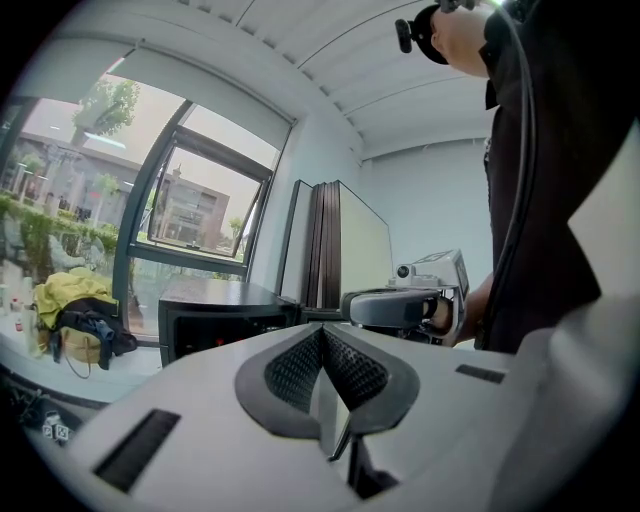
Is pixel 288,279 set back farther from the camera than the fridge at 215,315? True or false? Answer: True
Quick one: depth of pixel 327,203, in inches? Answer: Looks like 37.9 inches.
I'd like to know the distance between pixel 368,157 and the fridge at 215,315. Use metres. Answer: About 2.173 metres, straight-line.
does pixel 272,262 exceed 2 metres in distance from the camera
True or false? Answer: False
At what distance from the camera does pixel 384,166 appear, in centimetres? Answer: Approximately 163.5 centimetres.
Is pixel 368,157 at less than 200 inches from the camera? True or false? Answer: True
